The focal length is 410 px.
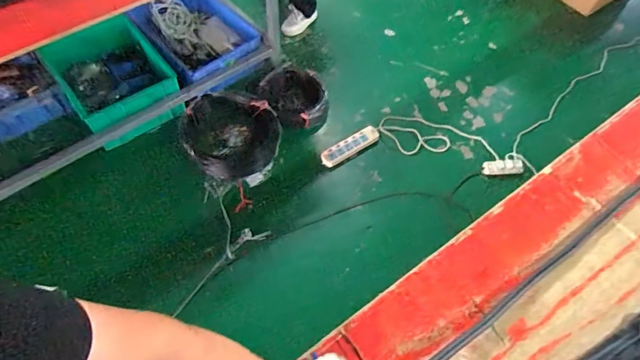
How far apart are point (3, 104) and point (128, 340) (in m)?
1.73

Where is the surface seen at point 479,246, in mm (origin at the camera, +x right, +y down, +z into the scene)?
(327, 137, 834)

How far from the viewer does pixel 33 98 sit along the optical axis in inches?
66.63

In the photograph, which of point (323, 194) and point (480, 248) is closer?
point (480, 248)

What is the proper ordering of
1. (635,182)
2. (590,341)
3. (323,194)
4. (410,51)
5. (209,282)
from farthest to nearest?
(410,51), (323,194), (209,282), (635,182), (590,341)

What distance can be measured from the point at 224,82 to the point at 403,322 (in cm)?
147.6

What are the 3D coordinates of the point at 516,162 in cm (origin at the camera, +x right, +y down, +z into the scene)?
(86.8, -7.9, 179.2)

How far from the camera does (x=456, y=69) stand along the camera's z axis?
209.8 cm

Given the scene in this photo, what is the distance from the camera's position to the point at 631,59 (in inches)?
85.19

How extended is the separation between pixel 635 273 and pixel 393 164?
3.442ft

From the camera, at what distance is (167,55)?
1.81 m

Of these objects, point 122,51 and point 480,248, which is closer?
point 480,248

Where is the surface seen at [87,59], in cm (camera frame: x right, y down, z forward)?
(-100.4, -52.0, 175.2)

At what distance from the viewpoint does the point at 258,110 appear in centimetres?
182.2

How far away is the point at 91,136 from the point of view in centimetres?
169.2

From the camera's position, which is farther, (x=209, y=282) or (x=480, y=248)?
(x=209, y=282)

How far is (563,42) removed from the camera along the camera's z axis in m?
2.29

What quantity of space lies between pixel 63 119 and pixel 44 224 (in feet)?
1.59

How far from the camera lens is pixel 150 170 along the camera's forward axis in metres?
1.69

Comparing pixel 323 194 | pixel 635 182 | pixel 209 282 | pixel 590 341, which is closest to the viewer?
pixel 590 341

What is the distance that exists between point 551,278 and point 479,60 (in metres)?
1.65

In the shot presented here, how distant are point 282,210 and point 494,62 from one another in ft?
4.68

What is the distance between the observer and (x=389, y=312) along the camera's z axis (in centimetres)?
75.9
